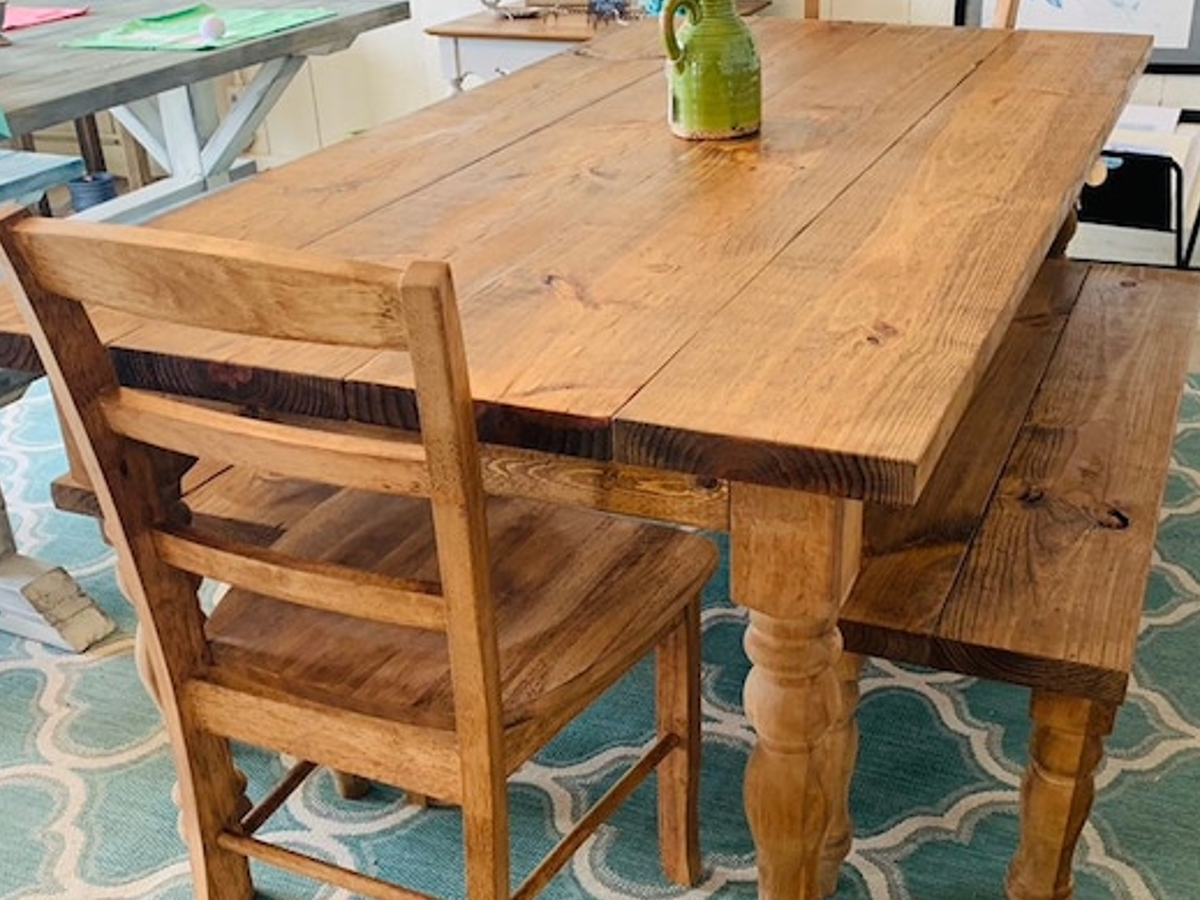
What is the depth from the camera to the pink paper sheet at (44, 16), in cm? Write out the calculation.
Edge pixels: (3, 15), (85, 15)
Real span across the line of sight: about 17.9 cm
Span in pixels = 85 - 3 = 82 px
Focal length: about 1400 px
Distance = focal length * real span / span in pixels = 1400 * 17.9 / 82 = 305.6 cm
